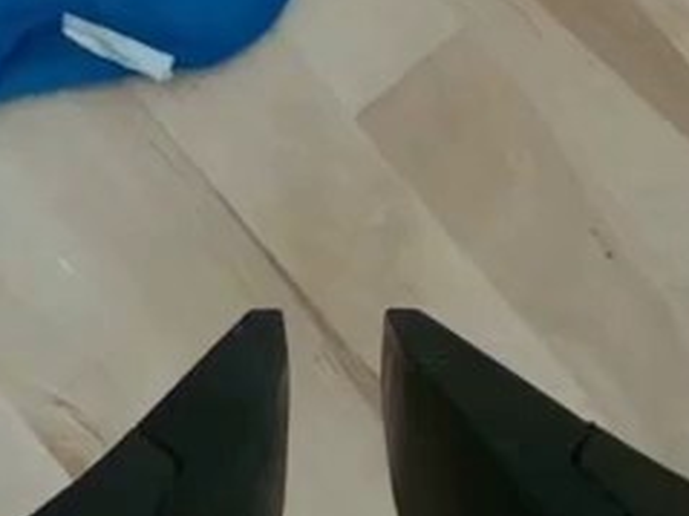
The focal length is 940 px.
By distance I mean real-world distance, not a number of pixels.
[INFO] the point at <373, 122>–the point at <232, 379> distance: 21 cm
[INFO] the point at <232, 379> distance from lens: 8 cm
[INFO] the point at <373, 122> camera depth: 29 cm
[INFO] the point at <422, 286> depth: 30 cm
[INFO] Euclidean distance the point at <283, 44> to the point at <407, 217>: 7 cm
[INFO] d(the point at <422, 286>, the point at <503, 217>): 3 cm
